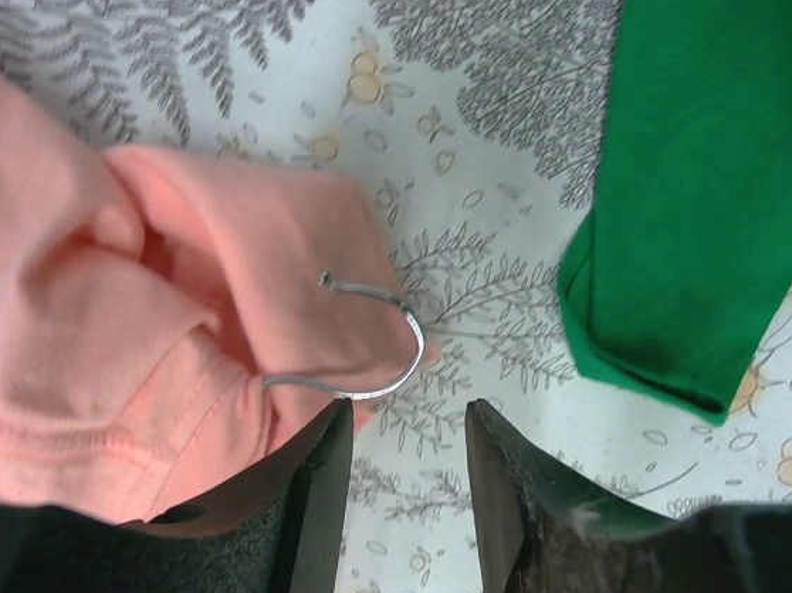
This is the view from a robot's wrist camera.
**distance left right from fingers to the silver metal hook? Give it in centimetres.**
3.7 cm to the left.

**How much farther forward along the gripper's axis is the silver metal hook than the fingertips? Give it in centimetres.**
1.6 cm.

